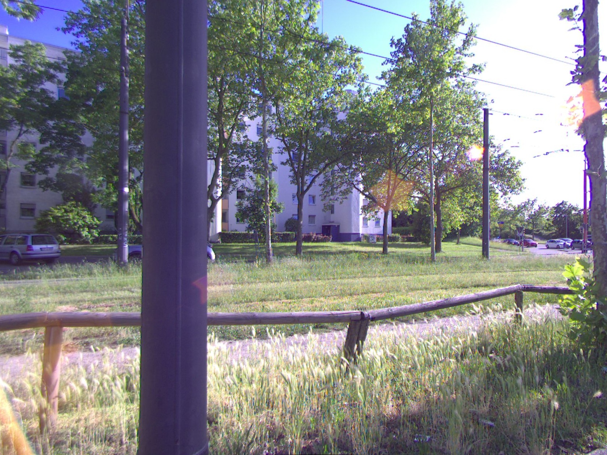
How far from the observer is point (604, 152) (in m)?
4.03

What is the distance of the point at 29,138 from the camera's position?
36.4 m

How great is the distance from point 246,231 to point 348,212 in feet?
51.6

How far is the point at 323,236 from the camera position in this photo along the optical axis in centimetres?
4794

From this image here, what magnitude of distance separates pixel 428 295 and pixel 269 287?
3.60 meters

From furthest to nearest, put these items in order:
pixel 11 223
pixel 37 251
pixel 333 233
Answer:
pixel 333 233 > pixel 11 223 > pixel 37 251

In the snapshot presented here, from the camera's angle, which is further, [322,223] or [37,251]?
[322,223]

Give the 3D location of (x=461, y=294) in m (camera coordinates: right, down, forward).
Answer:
(3.28, 1.34, 7.56)

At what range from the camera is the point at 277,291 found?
28.0 feet

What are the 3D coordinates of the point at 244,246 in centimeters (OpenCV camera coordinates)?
(-490, 156, 3177)

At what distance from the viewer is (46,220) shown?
32819mm

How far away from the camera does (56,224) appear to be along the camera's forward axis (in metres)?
33.4

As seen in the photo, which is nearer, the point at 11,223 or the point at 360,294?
the point at 360,294

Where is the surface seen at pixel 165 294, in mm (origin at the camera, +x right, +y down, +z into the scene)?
(-2787, 1302, 7740)

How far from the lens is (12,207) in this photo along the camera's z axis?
35662mm

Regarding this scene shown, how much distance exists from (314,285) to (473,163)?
24242 millimetres

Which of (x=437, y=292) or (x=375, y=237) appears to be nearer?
(x=437, y=292)

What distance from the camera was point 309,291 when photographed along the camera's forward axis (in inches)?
336

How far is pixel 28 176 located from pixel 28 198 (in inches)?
206

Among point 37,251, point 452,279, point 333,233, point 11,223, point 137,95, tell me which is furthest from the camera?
point 333,233

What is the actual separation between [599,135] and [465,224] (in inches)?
2599

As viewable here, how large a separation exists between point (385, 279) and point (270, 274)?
3.72m

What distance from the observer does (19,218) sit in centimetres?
3591
